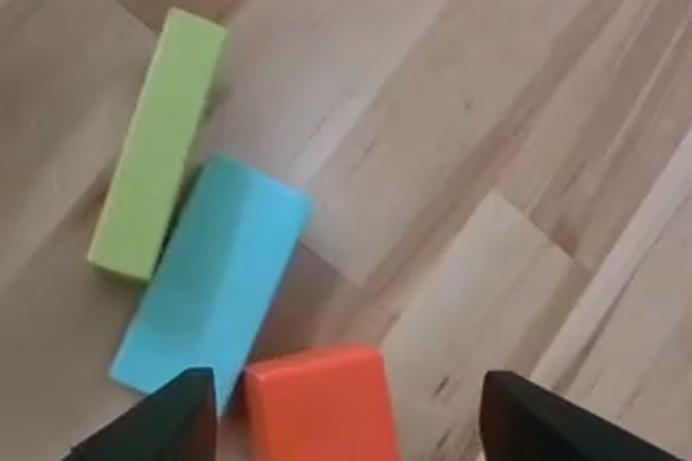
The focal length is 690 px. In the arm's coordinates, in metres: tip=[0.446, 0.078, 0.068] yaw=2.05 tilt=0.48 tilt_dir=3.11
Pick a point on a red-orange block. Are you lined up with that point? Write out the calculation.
Red-orange block: at (315, 393)
Spot straight below the gripper: (293, 383)
Offset right in the image ~ 0.004 m
Offset up in the image ~ -0.002 m
Image right, in the arm's axes = (cos(yaw), sin(yaw)) = (cos(2.05), sin(2.05)) = (-0.461, 0.887)
Image up, in the arm's axes = (-sin(yaw), cos(yaw)) = (-0.887, -0.461)
Move = offset right * image right + offset up * image up = 0.004 * (-0.461, 0.887) + (-0.002) * (-0.887, -0.461) = (0.000, 0.004) m
Target = tip + move = (0.446, 0.078) + (0.000, 0.004) = (0.446, 0.082) m
Length of the move = sqrt(0.000**2 + 0.004**2) = 0.004 m
Lined up (within 0.02 m)? 0.004 < 0.02, so yes
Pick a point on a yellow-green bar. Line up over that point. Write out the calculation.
Yellow-green bar: at (150, 173)
Spot straight below the gripper: (293, 383)
Offset right in the image ~ -0.033 m
Offset up in the image ~ 0.047 m
Image right, in the arm's axes = (cos(yaw), sin(yaw)) = (cos(2.05), sin(2.05)) = (-0.461, 0.887)
Image up, in the arm's axes = (-sin(yaw), cos(yaw)) = (-0.887, -0.461)
Move = offset right * image right + offset up * image up = -0.033 * (-0.461, 0.887) + 0.047 * (-0.887, -0.461) = (-0.026, -0.051) m
Target = tip + move = (0.446, 0.078) + (-0.026, -0.051) = (0.420, 0.027) m
Length of the move = sqrt((-0.026)**2 + (-0.051)**2) = 0.057 m
Lined up to begin with (within 0.02 m)? 0.057 >= 0.02, so no
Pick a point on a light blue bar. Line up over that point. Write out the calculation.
Light blue bar: at (229, 248)
Spot straight below the gripper: (293, 383)
Offset right in the image ~ -0.013 m
Offset up in the image ~ 0.033 m
Image right, in the arm's axes = (cos(yaw), sin(yaw)) = (cos(2.05), sin(2.05)) = (-0.461, 0.887)
Image up, in the arm's axes = (-sin(yaw), cos(yaw)) = (-0.887, -0.461)
Move = offset right * image right + offset up * image up = -0.013 * (-0.461, 0.887) + 0.033 * (-0.887, -0.461) = (-0.023, -0.027) m
Target = tip + move = (0.446, 0.078) + (-0.023, -0.027) = (0.423, 0.051) m
Length of the move = sqrt((-0.023)**2 + (-0.027)**2) = 0.035 m
Lined up to begin with (within 0.02 m)? 0.035 >= 0.02, so no
